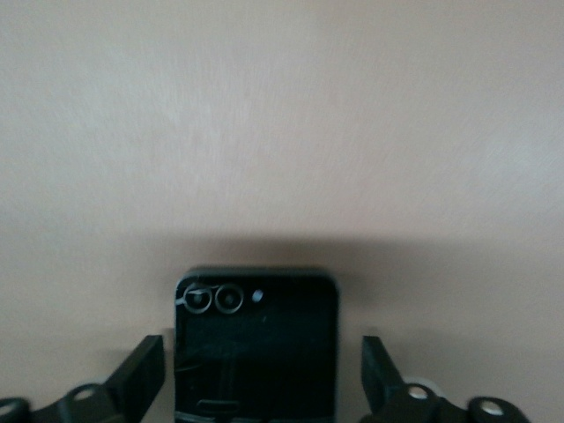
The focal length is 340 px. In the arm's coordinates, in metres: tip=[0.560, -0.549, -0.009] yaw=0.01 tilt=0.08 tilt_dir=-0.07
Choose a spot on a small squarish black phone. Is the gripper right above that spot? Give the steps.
Small squarish black phone: at (256, 326)
Going straight down, the gripper lands at: (263, 344)
Error right in the picture ≈ -0.003 m
Error up in the picture ≈ 0.023 m
Picture right, in the arm's axes = (cos(yaw), sin(yaw)) = (cos(0.01), sin(0.01)) = (1.000, 0.010)
Picture up, in the arm's axes = (-sin(yaw), cos(yaw)) = (-0.010, 1.000)
Move = error right × picture right + error up × picture up = -0.003 × (1.000, 0.010) + 0.023 × (-0.010, 1.000) = (-0.003, 0.023) m
Goal = tip + move = (0.560, -0.549) + (-0.003, 0.023) = (0.557, -0.526) m
Distance to move = √((-0.003)² + 0.023²) = 0.023 m
Lined up (within 0.02 m)? 0.023 ≥ 0.02, so no
